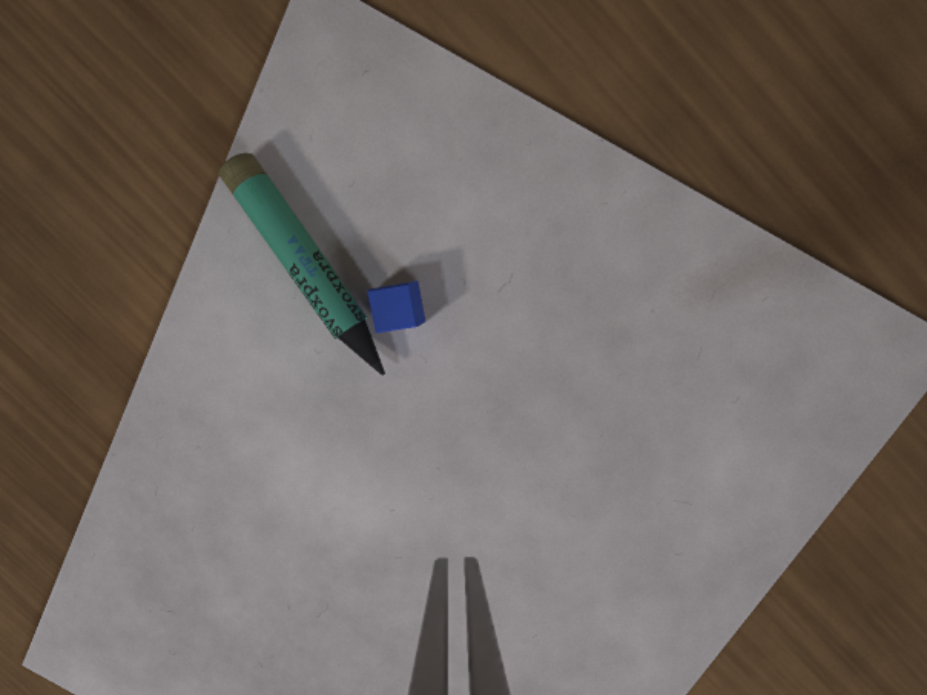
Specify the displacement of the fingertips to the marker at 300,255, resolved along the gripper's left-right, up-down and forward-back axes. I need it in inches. 2.6 in left; 2.5 in up; 5.0 in forward
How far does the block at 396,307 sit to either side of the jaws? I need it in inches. 0.9 in left
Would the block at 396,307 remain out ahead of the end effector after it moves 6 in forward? no
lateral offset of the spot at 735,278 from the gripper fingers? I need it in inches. 4.9 in right
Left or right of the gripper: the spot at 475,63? right
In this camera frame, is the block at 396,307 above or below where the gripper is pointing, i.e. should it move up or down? up
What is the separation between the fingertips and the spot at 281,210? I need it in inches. approximately 6.8 in
